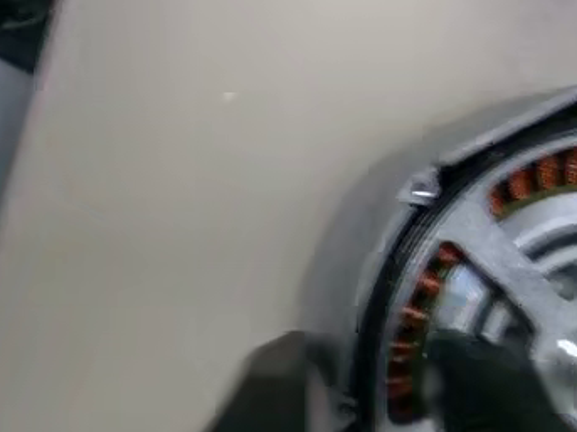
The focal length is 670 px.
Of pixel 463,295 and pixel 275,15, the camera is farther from pixel 275,15.
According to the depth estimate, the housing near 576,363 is 9.6 cm from the camera.
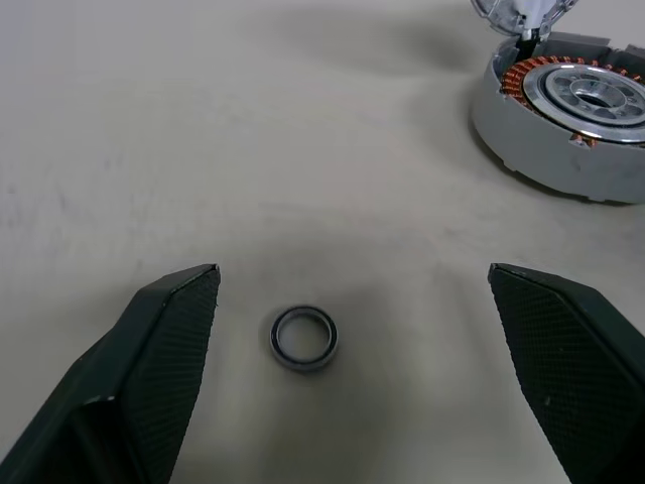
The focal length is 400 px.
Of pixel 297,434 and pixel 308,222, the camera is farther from pixel 308,222.
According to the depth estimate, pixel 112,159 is 16.2 cm from the camera.
